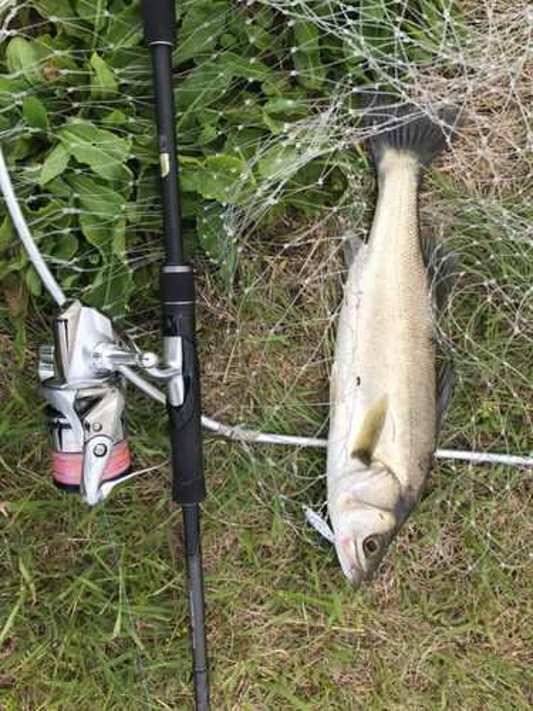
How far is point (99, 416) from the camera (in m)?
0.319
